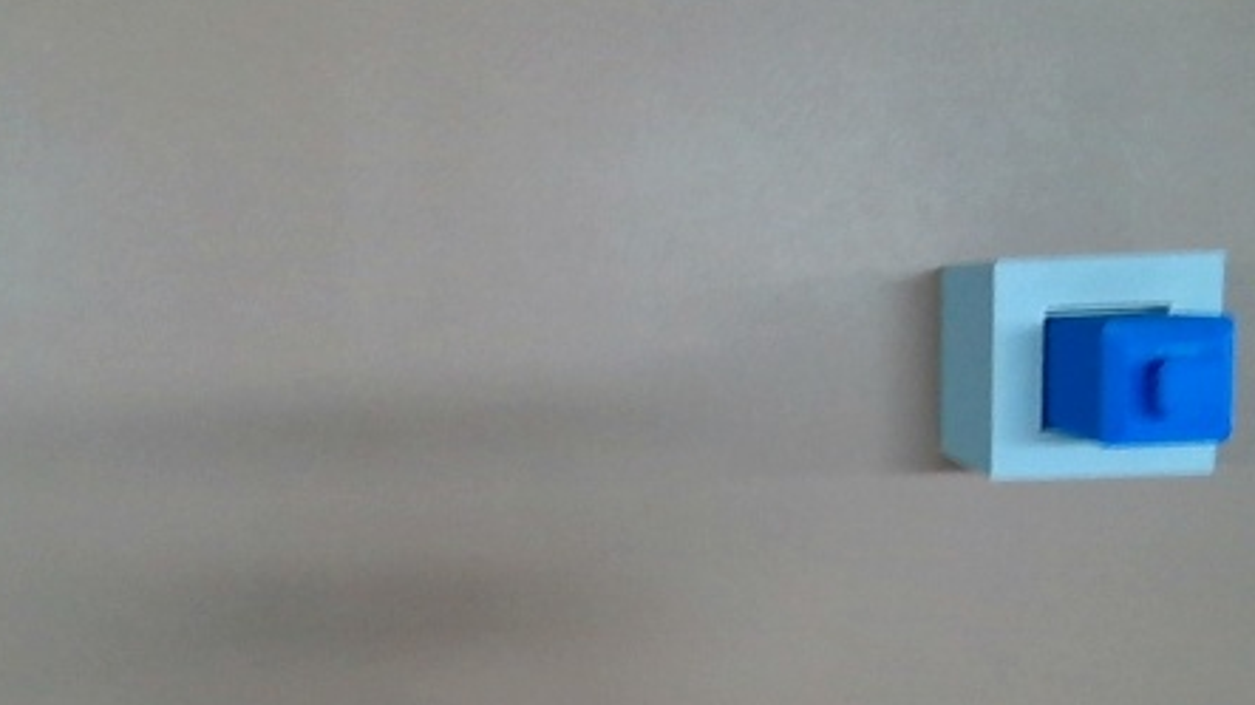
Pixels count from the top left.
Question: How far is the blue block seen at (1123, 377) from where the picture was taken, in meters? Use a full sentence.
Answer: The blue block seen at (1123, 377) sits 0.390 m from the camera.

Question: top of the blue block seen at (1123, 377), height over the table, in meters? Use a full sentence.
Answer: Measured up from the table, the highest point of the blue block seen at (1123, 377) is at 0.144 m.

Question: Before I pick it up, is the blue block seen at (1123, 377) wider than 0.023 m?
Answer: Yep

